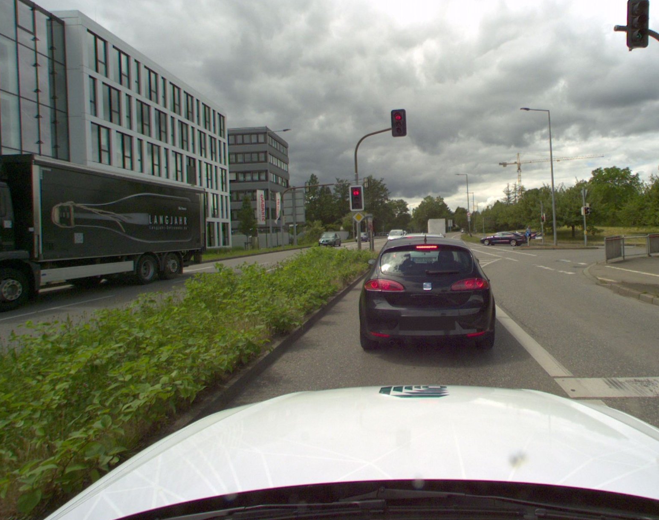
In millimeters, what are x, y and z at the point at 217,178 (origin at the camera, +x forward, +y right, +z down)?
(55331, -13456, -10331)

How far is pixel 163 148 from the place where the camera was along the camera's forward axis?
43911 millimetres

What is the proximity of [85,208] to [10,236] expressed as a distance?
1943mm

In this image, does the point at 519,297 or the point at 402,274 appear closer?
the point at 402,274

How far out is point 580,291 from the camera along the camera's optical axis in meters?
9.04

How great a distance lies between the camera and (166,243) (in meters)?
15.5

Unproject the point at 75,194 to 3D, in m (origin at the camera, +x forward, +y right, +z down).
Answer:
(11.80, -6.21, -1.69)

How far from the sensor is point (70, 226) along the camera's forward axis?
1179 centimetres

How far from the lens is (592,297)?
27.0 feet

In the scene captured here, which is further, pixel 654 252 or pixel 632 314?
pixel 654 252

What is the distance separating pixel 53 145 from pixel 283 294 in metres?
34.5

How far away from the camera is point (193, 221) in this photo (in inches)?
675

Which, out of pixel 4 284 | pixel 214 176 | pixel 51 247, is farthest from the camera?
pixel 214 176

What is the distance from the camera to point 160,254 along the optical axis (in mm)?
15712

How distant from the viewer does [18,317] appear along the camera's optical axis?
964cm

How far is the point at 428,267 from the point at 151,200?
11.9 meters

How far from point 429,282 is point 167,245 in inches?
502

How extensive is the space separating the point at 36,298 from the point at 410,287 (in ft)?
32.2

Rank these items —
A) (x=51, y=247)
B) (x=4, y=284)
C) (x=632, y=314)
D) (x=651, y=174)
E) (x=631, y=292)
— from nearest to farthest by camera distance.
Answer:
(x=632, y=314) < (x=631, y=292) < (x=4, y=284) < (x=51, y=247) < (x=651, y=174)

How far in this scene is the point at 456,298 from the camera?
477cm

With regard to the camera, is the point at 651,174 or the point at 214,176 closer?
the point at 651,174

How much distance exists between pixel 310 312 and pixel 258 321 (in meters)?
1.45

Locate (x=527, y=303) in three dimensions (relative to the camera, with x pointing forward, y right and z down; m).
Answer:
(8.03, 4.14, 0.90)
